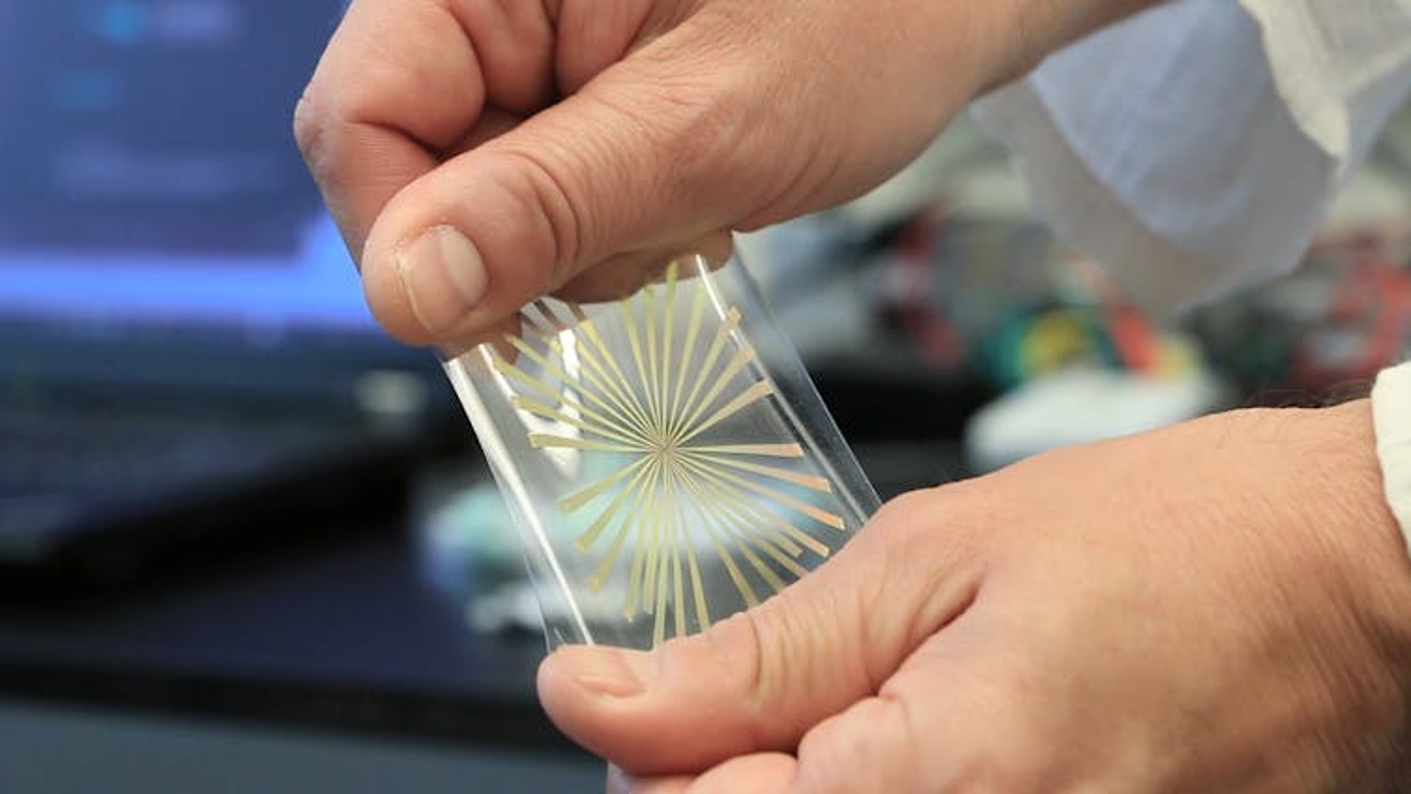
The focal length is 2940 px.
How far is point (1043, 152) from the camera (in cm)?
61.2
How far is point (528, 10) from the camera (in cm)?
49.9
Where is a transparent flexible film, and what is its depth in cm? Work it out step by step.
Position in the image: (659, 455)
Endpoints: (487, 343), (820, 560)
Size in the image = √((820 - 487)² + (560 - 343)²) = 397 px
Actual size ≈ 6.3 cm
Depth = focal length × actual size / size in the image = 2940 × 6.3 / 397 = 46.7 cm
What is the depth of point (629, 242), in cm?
48.4
